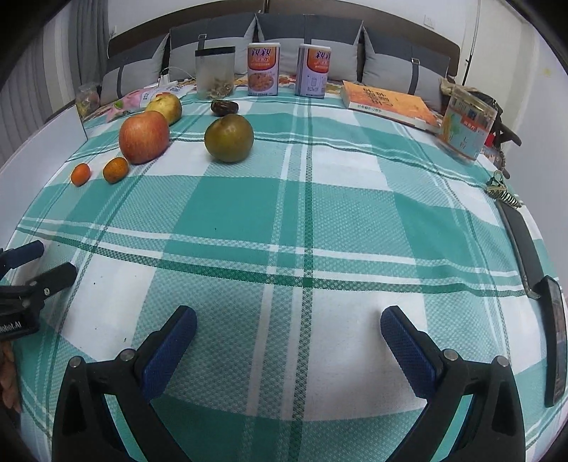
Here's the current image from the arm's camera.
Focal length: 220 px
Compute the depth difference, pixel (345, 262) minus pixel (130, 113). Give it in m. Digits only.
-0.217
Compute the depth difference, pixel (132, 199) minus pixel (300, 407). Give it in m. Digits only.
0.082
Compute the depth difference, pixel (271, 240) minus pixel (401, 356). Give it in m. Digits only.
0.067
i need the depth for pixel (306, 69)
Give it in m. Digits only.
0.323
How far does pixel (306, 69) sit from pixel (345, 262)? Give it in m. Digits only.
0.395
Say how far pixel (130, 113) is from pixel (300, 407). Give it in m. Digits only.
0.615
